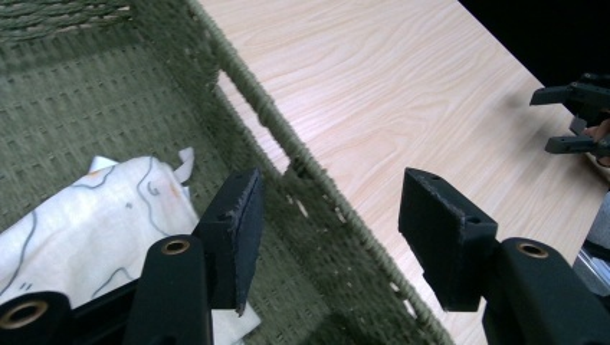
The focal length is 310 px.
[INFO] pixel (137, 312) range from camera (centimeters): 5.1
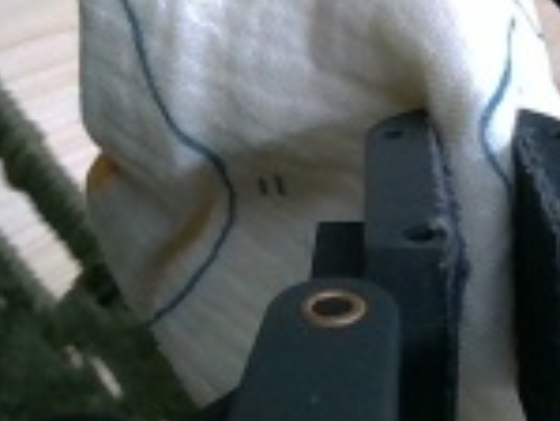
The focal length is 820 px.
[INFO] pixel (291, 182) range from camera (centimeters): 12.1
